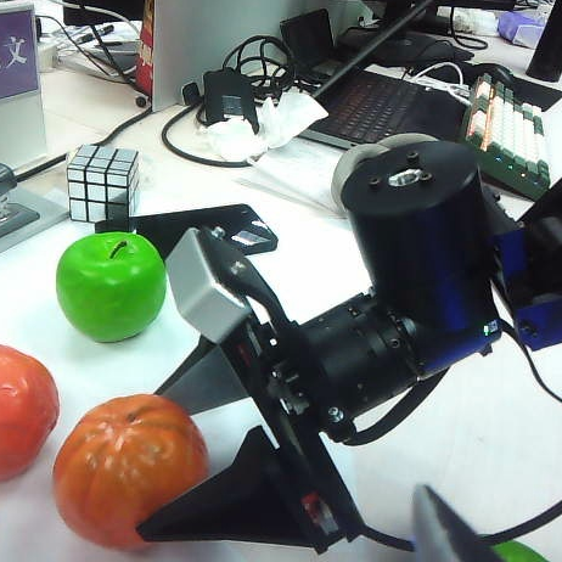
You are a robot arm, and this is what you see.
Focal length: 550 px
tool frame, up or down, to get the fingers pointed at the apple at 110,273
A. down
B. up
A. down
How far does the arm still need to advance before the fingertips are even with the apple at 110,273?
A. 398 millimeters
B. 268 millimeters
B. 268 millimeters
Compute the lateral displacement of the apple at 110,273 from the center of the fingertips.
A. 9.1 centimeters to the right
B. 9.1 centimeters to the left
B. 9.1 centimeters to the left
